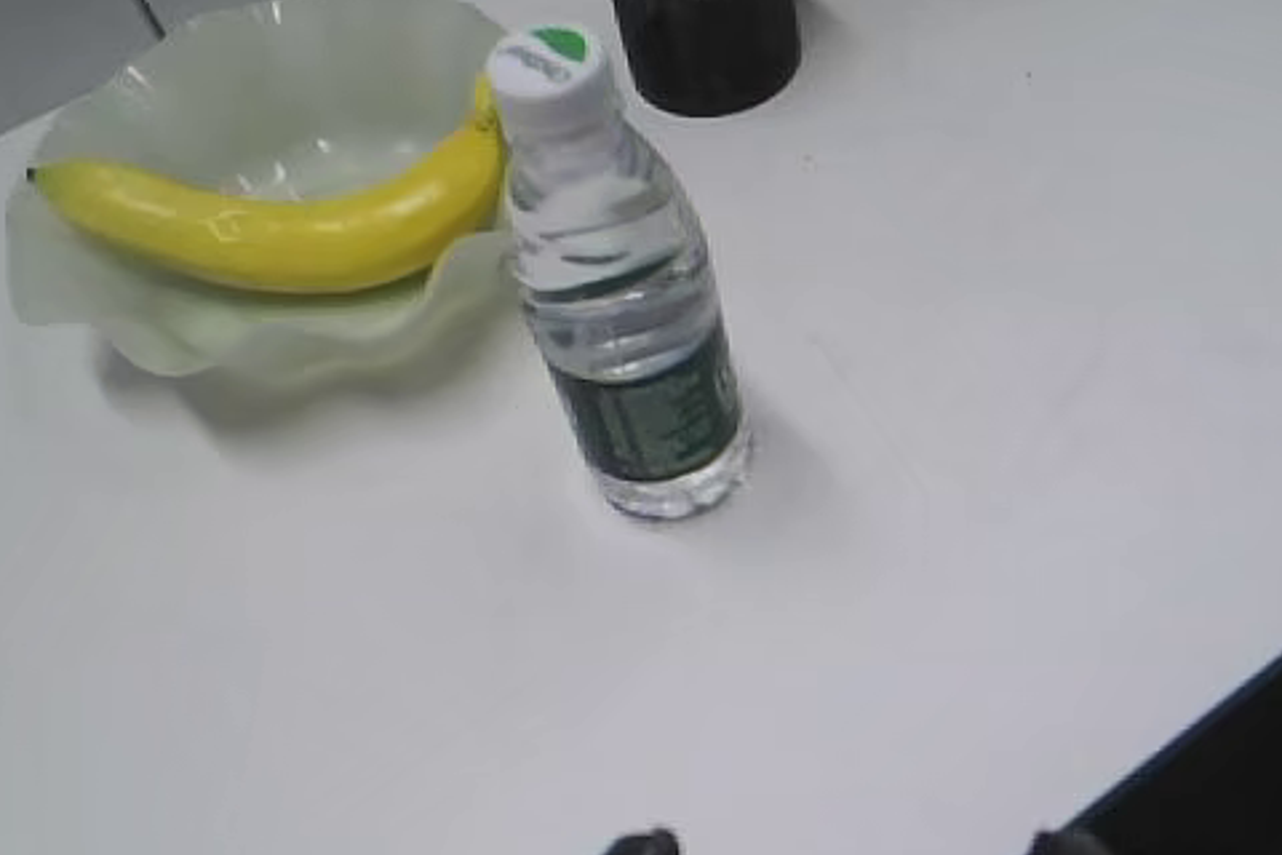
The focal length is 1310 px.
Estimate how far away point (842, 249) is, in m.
0.53
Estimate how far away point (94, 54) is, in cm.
63.2
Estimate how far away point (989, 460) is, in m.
0.46
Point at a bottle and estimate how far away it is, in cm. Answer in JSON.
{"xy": [612, 260], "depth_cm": 36.6}
